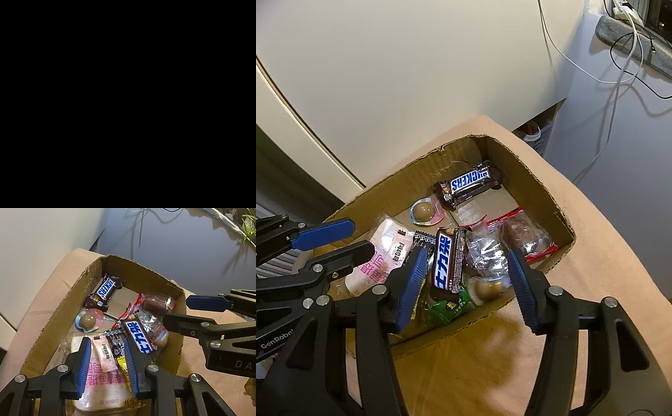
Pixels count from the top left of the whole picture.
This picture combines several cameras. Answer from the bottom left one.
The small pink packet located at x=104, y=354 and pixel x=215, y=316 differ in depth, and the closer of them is the small pink packet located at x=104, y=354.
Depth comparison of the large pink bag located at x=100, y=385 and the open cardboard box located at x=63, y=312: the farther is the open cardboard box.
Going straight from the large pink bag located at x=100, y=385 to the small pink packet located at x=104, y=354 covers 3.9 cm.
